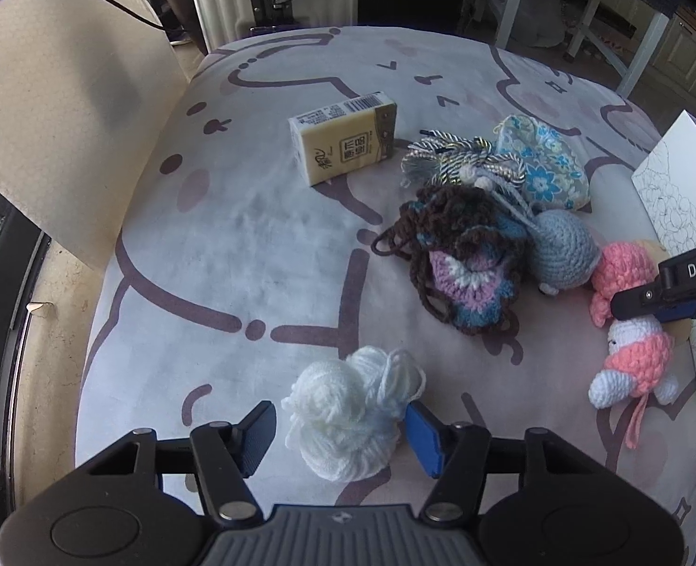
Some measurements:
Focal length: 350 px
Of point (x=523, y=335) and point (x=466, y=562), the shallower in depth is point (x=466, y=562).
A straight line from point (x=95, y=316) to point (x=482, y=381) would be 0.286 metres long.
From where the picture was taken, point (x=482, y=381) is about 0.191 metres away.
Relative to the camera, point (x=95, y=316) sits at a depth of 0.225 metres.
The real-world distance between point (x=466, y=562) and point (x=536, y=131) is approximately 0.317 metres.
